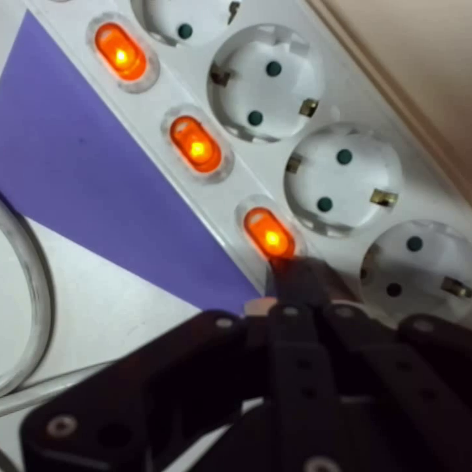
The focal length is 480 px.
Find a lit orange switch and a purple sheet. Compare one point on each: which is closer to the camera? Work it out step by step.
Lit orange switch: pixel (269, 230), depth ~ 16.9 cm
Purple sheet: pixel (72, 144), depth ~ 21.5 cm
Depths: 16.9 < 21.5
Closer to the camera: lit orange switch
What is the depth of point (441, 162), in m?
0.16
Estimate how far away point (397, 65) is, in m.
0.19
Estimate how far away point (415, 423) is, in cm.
8.2
